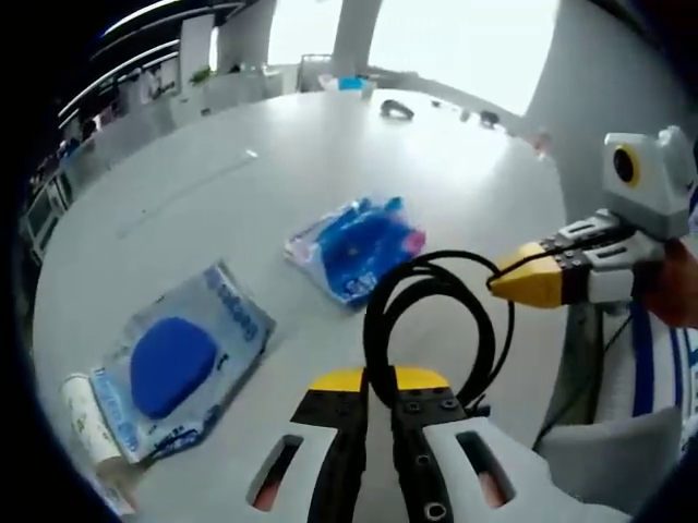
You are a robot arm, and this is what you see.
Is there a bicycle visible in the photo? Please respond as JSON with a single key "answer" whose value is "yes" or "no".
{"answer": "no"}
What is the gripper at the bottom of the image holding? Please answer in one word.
Cable
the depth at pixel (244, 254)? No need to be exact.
0.23 m
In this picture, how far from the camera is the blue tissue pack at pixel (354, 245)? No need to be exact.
0.23 m
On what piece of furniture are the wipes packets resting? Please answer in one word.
Table
